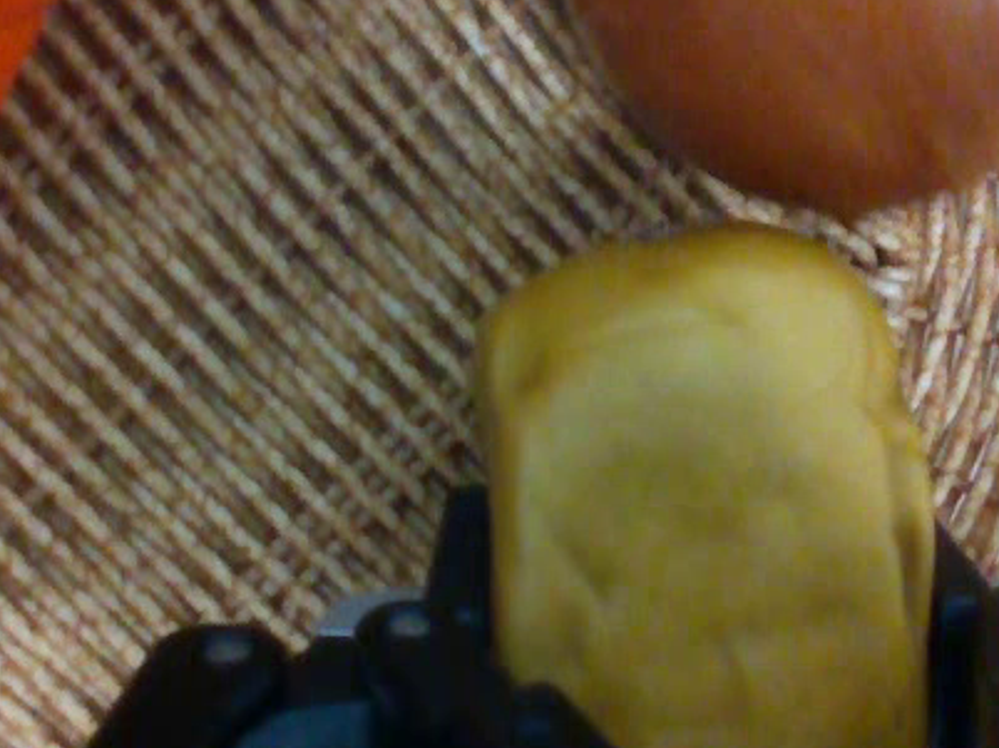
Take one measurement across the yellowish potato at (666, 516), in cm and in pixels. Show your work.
Actual size ≈ 4.6 cm
Opposite edges: (493, 530), (931, 496)
Size in pixels = sqrt((931 - 493)^2 + (530 - 496)^2) = 439 px
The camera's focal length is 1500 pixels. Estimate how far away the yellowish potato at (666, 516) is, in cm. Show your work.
Depth = focal length * actual size / size in pixels = 1500 * 4.6 / 439 = 15.7 cm
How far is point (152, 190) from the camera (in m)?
0.197
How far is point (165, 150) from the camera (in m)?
0.198
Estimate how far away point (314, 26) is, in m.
0.202
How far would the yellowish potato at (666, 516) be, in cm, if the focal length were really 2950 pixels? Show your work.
Depth = focal length * actual size / size in pixels = 2950 * 4.6 / 439 = 30.9 cm
